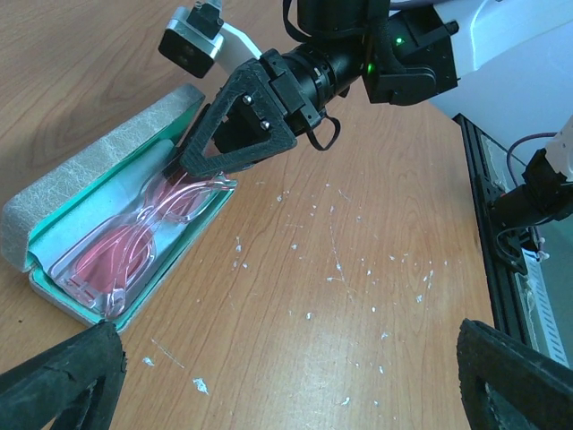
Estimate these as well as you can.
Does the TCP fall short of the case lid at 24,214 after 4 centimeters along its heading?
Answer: yes
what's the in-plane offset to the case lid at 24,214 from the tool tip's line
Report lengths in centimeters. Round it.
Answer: left 13 centimeters, up 0 centimeters
